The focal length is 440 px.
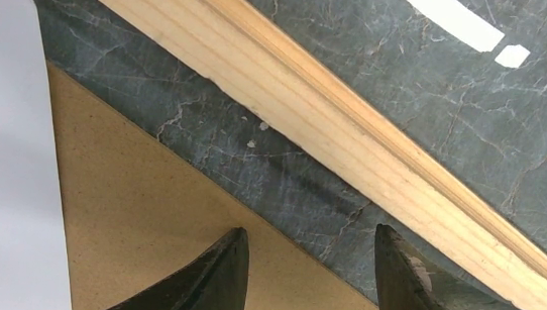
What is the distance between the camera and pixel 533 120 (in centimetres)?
14.0

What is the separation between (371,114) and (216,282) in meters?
0.070

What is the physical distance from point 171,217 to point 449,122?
98mm

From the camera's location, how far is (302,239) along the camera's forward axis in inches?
6.15

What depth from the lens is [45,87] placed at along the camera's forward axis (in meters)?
0.126

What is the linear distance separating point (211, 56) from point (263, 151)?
42mm

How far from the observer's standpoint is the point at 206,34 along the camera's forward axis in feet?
0.352

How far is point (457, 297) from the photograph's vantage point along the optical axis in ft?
0.264

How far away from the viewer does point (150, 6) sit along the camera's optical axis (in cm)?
10.6

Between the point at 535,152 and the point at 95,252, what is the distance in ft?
0.512

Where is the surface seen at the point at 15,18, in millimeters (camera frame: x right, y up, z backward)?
(-64, 34, -117)

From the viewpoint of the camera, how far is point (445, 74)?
0.133 m

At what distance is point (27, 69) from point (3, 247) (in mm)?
64

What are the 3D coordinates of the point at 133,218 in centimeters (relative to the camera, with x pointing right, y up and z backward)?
(-4.6, -2.1, -14.8)

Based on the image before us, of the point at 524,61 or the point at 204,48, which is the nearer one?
the point at 204,48

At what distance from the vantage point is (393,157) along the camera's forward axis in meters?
0.125

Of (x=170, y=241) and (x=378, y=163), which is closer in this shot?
(x=378, y=163)

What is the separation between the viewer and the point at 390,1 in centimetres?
12.4

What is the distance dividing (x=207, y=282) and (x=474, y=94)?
101mm

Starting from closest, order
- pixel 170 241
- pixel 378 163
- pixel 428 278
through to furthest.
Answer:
pixel 428 278, pixel 378 163, pixel 170 241

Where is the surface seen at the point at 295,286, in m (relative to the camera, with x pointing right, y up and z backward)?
(0.008, -0.050, -0.162)

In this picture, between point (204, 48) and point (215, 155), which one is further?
point (215, 155)

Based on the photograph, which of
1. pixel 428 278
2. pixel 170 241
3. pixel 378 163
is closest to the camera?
pixel 428 278
